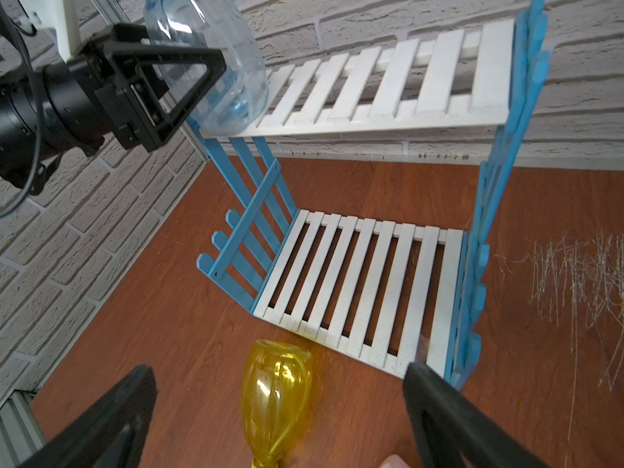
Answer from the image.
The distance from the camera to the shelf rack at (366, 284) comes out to 413 millimeters.
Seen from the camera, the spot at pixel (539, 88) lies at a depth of 155 millimeters.
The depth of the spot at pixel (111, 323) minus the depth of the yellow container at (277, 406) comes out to 231 millimeters.
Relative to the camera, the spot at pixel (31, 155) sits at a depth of 192 millimeters.
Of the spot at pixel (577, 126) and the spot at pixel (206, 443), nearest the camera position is the spot at pixel (206, 443).
